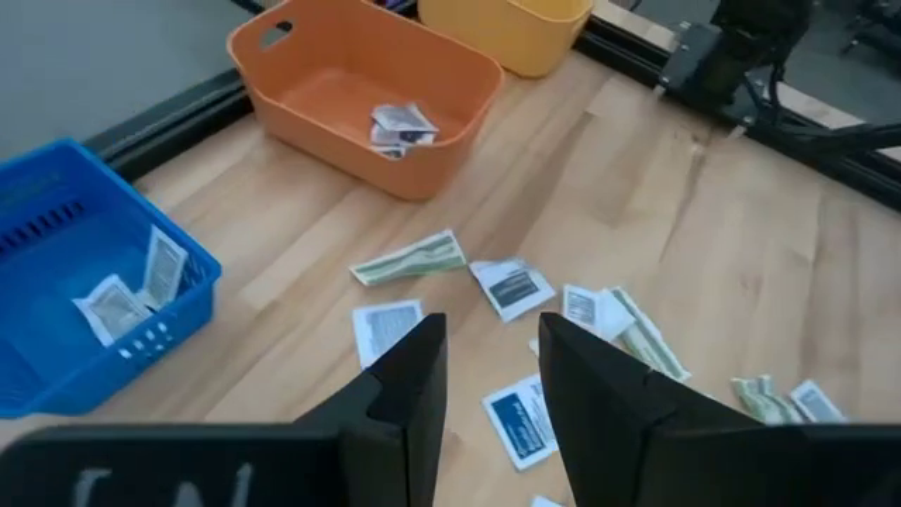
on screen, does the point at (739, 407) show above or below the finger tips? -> below
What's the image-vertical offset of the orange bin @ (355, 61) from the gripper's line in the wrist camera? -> up: 8.5 centimetres
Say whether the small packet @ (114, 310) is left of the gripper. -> yes
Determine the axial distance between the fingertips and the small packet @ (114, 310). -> 15.9 centimetres
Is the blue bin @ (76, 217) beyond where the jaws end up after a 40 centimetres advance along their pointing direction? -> no
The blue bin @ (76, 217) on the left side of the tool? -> yes
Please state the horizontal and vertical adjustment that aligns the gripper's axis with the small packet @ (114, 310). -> left: 22.5 centimetres, down: 7.3 centimetres
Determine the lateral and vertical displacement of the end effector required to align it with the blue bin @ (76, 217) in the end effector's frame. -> left: 27.4 centimetres, down: 2.6 centimetres
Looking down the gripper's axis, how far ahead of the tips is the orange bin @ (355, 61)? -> 39.7 centimetres
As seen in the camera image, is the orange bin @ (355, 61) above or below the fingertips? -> above
